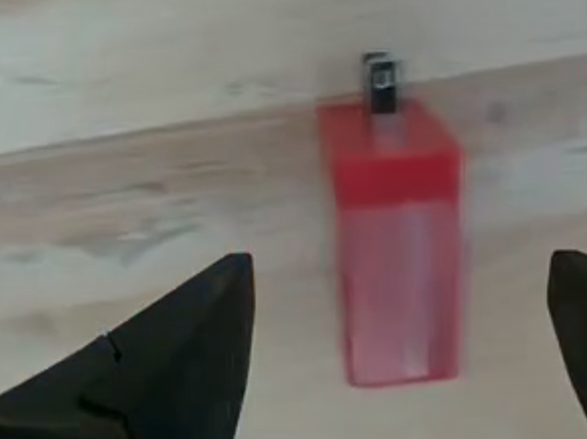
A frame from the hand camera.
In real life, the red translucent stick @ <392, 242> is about 8 cm long.
